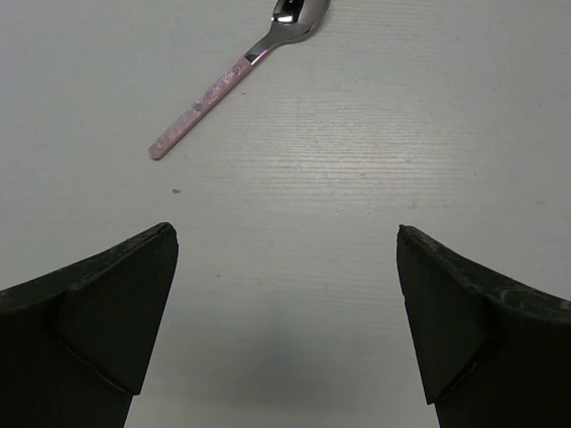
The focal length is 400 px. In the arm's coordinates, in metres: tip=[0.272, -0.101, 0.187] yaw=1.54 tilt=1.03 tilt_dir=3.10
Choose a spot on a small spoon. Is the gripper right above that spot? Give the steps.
Small spoon: at (303, 4)
Going straight down, the gripper lands at: (292, 242)
Gap right in the image ≈ 0.009 m
Gap up in the image ≈ 0.191 m
Image right, in the arm's axes = (cos(yaw), sin(yaw)) = (cos(1.54), sin(1.54)) = (0.031, 1.000)
Image up, in the arm's axes = (-sin(yaw), cos(yaw)) = (-1.000, 0.031)
Move = gap right * image right + gap up * image up = 0.009 * (0.031, 1.000) + 0.191 * (-1.000, 0.031) = (-0.191, 0.015) m
New position = tip + move = (0.272, -0.101) + (-0.191, 0.015) = (0.081, -0.086) m
Length of the move = sqrt((-0.191)^2 + 0.015^2) = 0.192 m
Lined up (within 0.02 m)? 0.192 >= 0.02, so no
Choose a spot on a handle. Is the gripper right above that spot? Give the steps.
Handle: at (227, 82)
Going straight down, the gripper lands at: (292, 242)
Gap right in the image ≈ -0.054 m
Gap up in the image ≈ 0.133 m
Image right, in the arm's axes = (cos(yaw), sin(yaw)) = (cos(1.54), sin(1.54)) = (0.031, 1.000)
Image up, in the arm's axes = (-sin(yaw), cos(yaw)) = (-1.000, 0.031)
Move = gap right * image right + gap up * image up = -0.054 * (0.031, 1.000) + 0.133 * (-1.000, 0.031) = (-0.135, -0.050) m
New position = tip + move = (0.272, -0.101) + (-0.135, -0.050) = (0.137, -0.151) m
Length of the move = sqrt((-0.135)^2 + (-0.050)^2) = 0.144 m
Lined up (within 0.02 m)? 0.144 >= 0.02, so no
